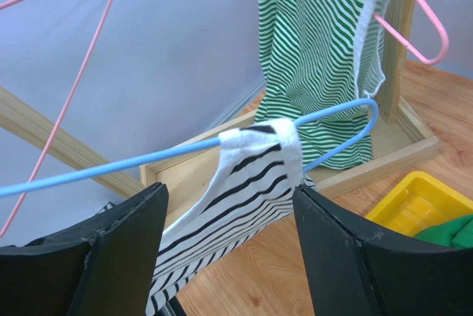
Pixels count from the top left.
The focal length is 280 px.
**Closer to the gripper's fingertips: the dark strip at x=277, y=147 or the striped cloth at x=321, y=34?
1. the striped cloth
2. the dark strip**
2. the dark strip

**In the picture, would the striped cloth at x=321, y=34 be moved right or left to get to the clothing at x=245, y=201?
1. right
2. left**
2. left

**In this photo, which way must the clothing travel vertically to reach the dark strip: up or down?
1. up
2. down**
1. up

**Tell me whether the clothing has to head closer to the camera or farther from the camera to reach the striped cloth at x=321, y=34.
1. closer
2. farther**
2. farther

